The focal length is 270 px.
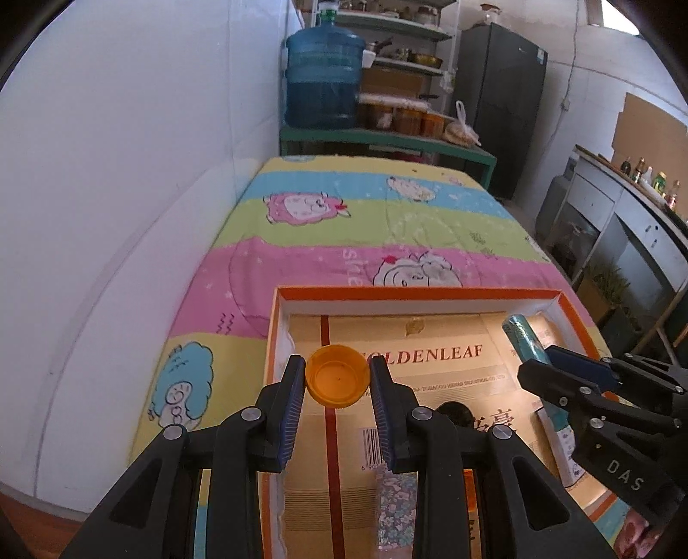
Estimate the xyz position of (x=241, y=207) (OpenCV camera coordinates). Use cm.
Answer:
(-14.5, -12.8, 35.9)

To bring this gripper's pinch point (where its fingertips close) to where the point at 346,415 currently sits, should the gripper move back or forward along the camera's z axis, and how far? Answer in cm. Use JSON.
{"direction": "forward", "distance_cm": 2.5}

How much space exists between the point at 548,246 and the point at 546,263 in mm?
1278

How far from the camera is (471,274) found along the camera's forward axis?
0.28 meters

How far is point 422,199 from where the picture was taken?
414 mm

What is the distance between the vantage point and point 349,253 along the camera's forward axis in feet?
0.94

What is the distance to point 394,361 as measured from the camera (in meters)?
0.19

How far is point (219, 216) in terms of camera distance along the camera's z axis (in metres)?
0.32

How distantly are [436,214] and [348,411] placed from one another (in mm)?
331

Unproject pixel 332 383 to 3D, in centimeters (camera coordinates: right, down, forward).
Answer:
(-0.3, 4.1, 11.7)

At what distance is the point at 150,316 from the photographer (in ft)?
0.57

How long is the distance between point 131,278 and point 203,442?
15.2 cm

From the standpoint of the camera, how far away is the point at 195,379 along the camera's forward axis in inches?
6.56

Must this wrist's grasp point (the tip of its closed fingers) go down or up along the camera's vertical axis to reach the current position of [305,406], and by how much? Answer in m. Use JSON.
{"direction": "down", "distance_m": 0.037}

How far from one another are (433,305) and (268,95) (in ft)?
2.14

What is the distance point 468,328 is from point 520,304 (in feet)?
0.24

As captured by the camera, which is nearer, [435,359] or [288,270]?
[435,359]

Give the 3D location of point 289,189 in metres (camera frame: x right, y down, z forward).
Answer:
(-0.082, -0.172, 0.407)

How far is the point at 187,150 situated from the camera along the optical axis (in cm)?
21.0

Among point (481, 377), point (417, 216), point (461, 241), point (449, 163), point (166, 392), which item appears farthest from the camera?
point (449, 163)

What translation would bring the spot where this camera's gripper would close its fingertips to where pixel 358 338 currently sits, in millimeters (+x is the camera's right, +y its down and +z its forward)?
(15, 0, 75)

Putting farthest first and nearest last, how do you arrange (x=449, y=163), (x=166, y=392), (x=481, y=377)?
1. (x=449, y=163)
2. (x=481, y=377)
3. (x=166, y=392)

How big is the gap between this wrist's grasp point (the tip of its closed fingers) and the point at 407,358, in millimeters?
83

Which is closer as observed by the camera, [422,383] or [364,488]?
[364,488]

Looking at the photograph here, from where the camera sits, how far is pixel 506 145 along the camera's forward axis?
151.4cm

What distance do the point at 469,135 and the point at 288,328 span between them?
1.01 meters
